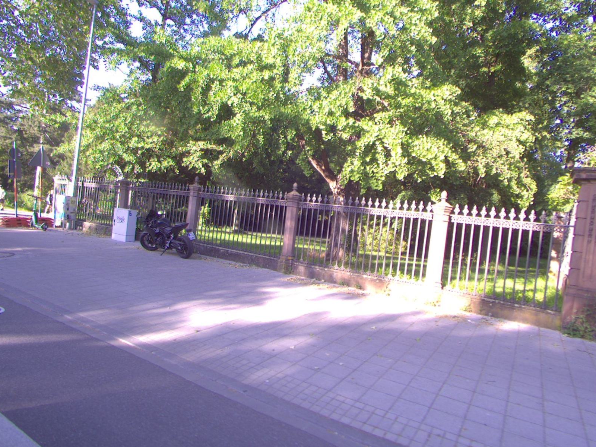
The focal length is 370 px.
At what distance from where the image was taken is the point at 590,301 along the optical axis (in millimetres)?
5757

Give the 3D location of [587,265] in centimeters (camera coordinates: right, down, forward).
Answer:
(481, 67, 586)

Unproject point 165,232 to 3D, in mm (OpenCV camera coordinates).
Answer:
(-3562, 232, 10113)

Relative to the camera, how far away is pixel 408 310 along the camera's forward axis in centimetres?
671

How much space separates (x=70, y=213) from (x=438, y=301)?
13948mm

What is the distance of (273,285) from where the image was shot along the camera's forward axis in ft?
25.8

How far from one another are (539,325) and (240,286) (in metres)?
5.59

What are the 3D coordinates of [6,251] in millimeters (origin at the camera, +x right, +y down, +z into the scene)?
(-7152, 677, 9380)

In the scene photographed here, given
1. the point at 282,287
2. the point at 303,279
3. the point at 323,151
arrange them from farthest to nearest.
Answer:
the point at 323,151 → the point at 303,279 → the point at 282,287

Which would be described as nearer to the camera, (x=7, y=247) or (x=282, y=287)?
(x=282, y=287)

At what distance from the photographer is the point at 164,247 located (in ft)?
34.3

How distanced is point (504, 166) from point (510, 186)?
2.12 m

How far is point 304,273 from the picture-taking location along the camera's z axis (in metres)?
9.03

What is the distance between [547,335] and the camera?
19.1 feet

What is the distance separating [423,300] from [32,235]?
12389mm

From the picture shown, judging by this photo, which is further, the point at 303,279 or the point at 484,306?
the point at 303,279

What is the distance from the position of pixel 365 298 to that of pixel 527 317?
2.93 meters

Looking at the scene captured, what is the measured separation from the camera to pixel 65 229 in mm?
14993

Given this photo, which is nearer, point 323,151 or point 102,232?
point 323,151

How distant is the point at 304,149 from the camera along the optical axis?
12.0 metres

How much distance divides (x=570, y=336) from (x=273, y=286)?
212 inches

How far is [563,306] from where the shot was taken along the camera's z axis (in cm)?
682

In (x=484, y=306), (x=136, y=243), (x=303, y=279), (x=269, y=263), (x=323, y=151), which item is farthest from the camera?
(x=136, y=243)
